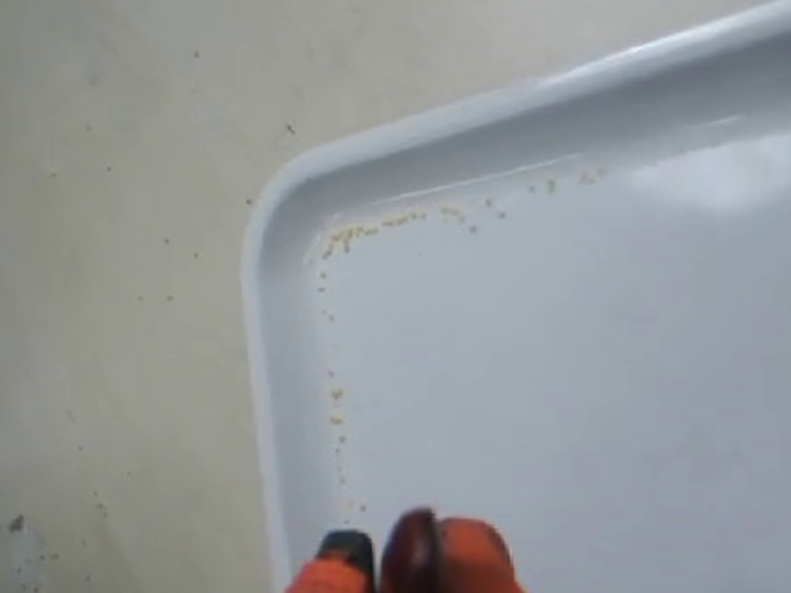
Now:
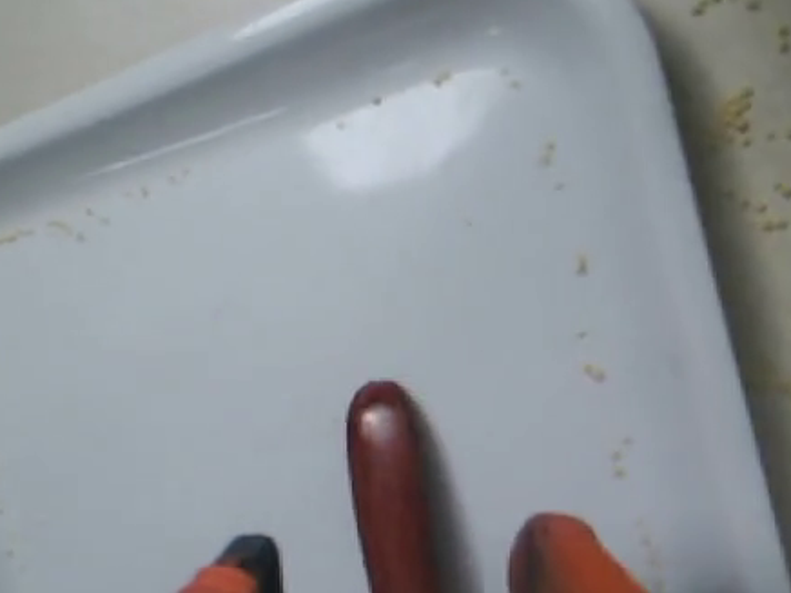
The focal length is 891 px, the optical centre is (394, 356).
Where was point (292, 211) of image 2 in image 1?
[721, 223]
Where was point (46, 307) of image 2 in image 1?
[424, 291]
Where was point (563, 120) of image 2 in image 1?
out of view
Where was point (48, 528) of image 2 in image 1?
[388, 504]
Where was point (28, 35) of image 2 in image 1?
[452, 24]
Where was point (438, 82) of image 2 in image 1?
out of view
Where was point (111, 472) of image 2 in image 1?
[463, 462]
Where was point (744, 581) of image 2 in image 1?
out of view
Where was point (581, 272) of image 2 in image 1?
out of view
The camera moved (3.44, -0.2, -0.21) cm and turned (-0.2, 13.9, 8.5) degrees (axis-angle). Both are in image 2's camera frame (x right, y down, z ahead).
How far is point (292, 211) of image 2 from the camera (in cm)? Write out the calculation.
Same point in image 1: (721, 223)
Lens distortion: small
Without the rotation = (721, 223) rotated by (0.2, -13.9, -8.5) degrees = (471, 198)
Parallax in x = 471 - 292 = 179 px
Pixels from centre = 471 - 394 = 77 px
Depth = (focal length × move right - pixels from centre × move ahead) / parallax = (891 × 3.44 - 77 × (-0.21)) / 179 = (3065.04 - (-16.17)) / 179 = 3081.21 / 179 = 17.2 cm
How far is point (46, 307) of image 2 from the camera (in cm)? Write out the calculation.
Same point in image 1: (424, 291)
Lens distortion: small
Without the rotation = (424, 291) rotated by (0.2, -13.9, -8.5) degrees = (195, 299)
Parallax in x = 195 - 46 = 149 px
Pixels from centre = 195 - 394 = -199 px
Depth = (focal length × move right - pixels from centre × move ahead) / parallax = (891 × 3.44 - (-199) × (-0.21)) / 149 = (3065.04 - 41.79) / 149 = 3023.25 / 149 = 20.3 cm
